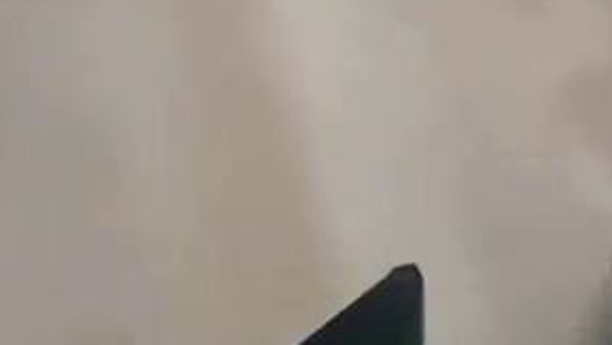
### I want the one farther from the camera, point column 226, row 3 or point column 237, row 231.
Point column 226, row 3

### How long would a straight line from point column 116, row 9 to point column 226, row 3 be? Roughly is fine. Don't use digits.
Five centimetres

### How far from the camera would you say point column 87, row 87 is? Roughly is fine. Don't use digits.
Thirty-three centimetres

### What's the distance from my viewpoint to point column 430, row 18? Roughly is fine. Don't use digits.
Thirty-one centimetres

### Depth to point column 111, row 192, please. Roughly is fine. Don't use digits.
Thirty centimetres

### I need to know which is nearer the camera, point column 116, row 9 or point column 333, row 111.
Point column 333, row 111

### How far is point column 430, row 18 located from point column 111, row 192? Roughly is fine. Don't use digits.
Fifteen centimetres

